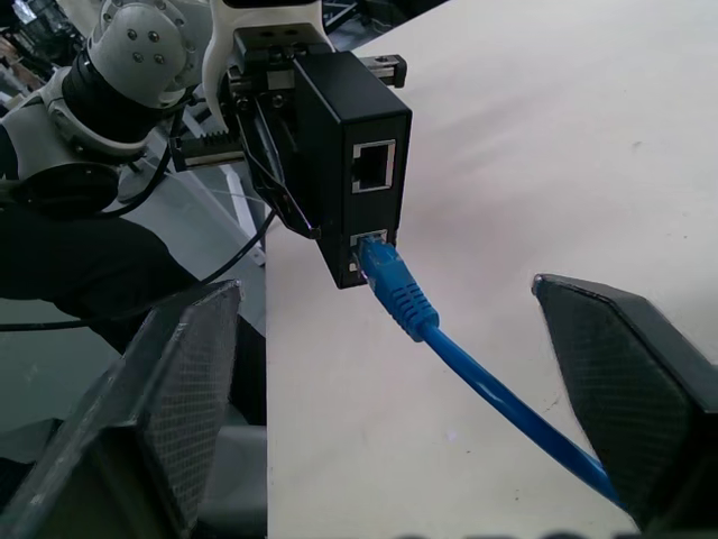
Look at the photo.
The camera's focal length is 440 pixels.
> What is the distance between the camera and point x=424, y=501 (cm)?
About 16.6 cm
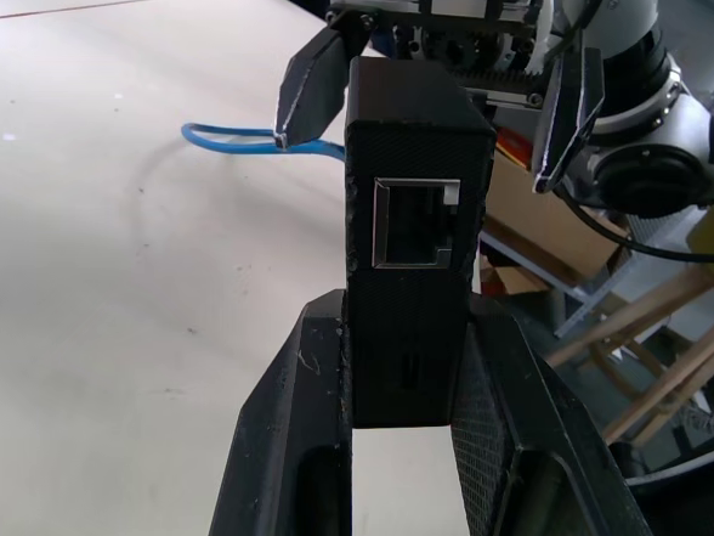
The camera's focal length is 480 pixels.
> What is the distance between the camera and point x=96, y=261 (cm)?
About 21.3 cm
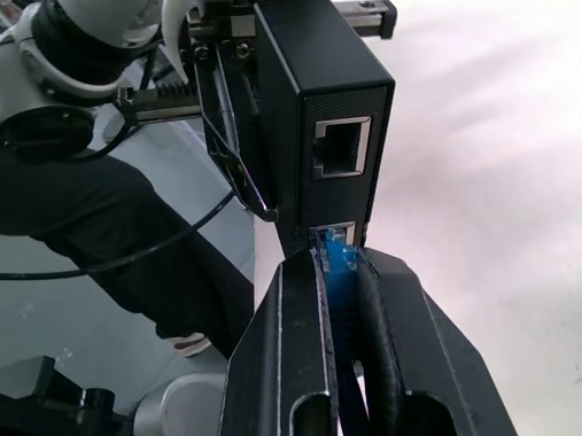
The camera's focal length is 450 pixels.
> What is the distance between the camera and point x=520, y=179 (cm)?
About 22.7 cm
